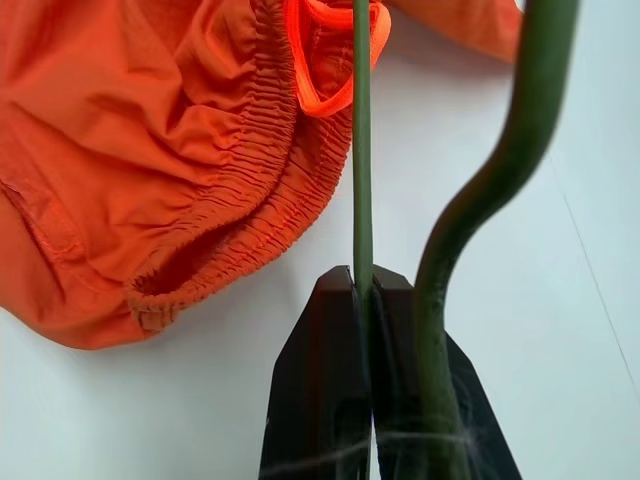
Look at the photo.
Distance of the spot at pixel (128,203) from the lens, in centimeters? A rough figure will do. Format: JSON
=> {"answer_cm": 13}
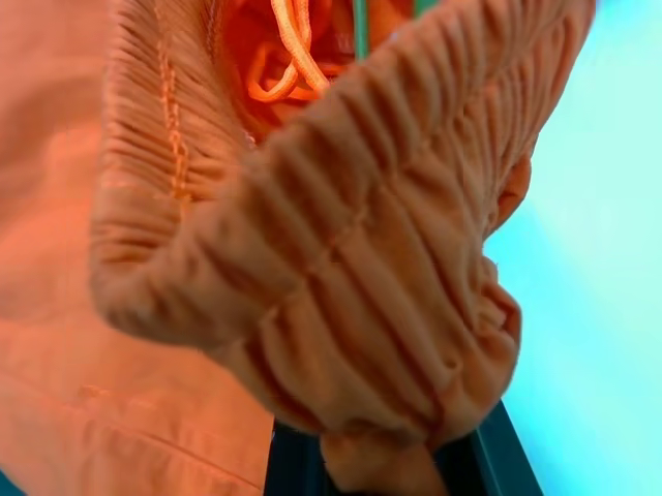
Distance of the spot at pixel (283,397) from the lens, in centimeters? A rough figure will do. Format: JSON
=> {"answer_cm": 6}
